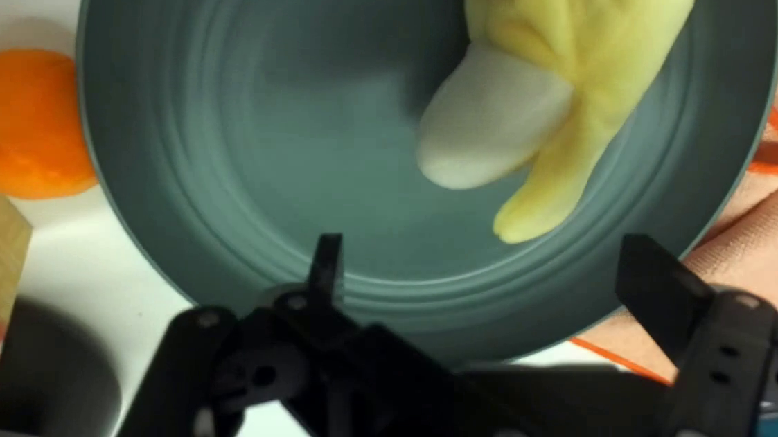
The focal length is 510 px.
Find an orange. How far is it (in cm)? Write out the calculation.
Position in the image: (15, 122)
Edge pixels: (0, 51), (28, 199)
Span in pixels = √((28 − 0)² + (199 − 51)²) = 151 px
Real span ≈ 5.1 cm
Distance from the camera = focal length × real span ÷ span in pixels = 510 × 5.1 ÷ 151 = 17.2 cm
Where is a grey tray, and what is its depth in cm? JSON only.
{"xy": [321, 167], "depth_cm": 22.6}
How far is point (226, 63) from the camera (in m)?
0.20
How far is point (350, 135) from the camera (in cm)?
22.0
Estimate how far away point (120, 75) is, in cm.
17.6
